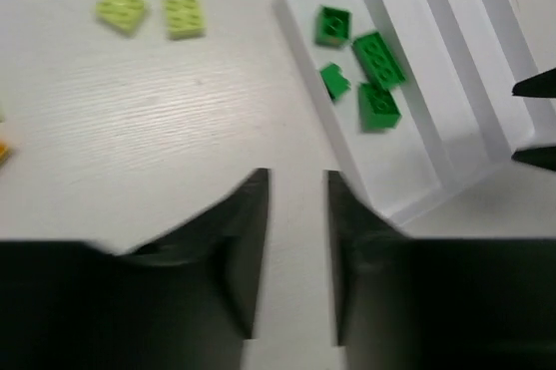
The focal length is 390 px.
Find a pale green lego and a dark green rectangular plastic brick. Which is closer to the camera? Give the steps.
Pale green lego: at (185, 20), depth ≈ 35.3 cm
Dark green rectangular plastic brick: at (375, 58), depth ≈ 41.7 cm
Comparison: 35.3 < 41.7
Closer: pale green lego
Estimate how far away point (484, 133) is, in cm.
45.7
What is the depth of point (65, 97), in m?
0.33
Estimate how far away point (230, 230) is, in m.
0.09
